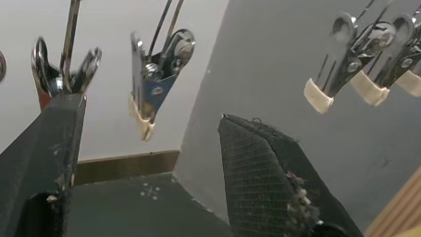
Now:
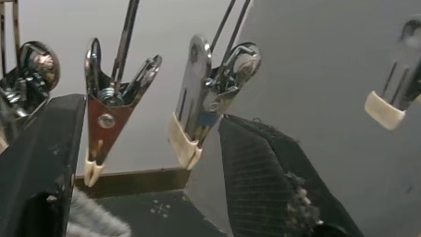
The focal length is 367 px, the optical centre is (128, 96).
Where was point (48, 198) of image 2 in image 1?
on the gripper
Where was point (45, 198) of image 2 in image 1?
on the gripper
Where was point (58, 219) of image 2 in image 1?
on the gripper
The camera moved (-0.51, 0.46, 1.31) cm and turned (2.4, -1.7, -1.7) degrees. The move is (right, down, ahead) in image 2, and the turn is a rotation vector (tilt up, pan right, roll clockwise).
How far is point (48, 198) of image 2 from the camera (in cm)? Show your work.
In image 1: it moves with the camera, so can't triangulate
Depth ≈ 6.4 cm
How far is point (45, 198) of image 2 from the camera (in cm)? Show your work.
In image 1: it moves with the camera, so can't triangulate
Depth ≈ 6.4 cm
